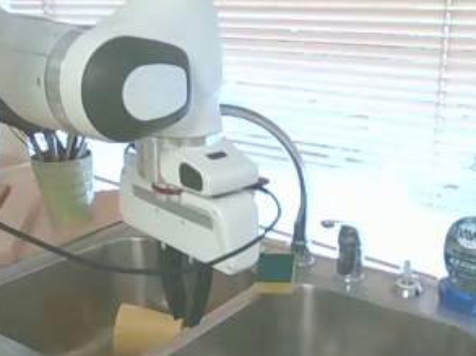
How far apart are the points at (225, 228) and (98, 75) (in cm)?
17.4
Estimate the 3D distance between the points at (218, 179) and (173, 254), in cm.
14.3
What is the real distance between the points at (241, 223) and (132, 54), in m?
0.180
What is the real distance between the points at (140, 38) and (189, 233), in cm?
19.8
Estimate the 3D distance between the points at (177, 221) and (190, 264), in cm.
4.8
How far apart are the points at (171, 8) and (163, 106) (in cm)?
8.7
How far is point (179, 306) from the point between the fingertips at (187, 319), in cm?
1.8
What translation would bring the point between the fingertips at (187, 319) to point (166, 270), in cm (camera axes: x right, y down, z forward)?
-2.1, -5.6, -1.8
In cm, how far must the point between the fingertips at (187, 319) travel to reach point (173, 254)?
8.3
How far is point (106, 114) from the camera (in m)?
0.505
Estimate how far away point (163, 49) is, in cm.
52.7
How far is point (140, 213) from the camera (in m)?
0.702
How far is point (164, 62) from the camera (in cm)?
52.0
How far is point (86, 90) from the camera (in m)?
0.495
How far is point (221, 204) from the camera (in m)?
0.591
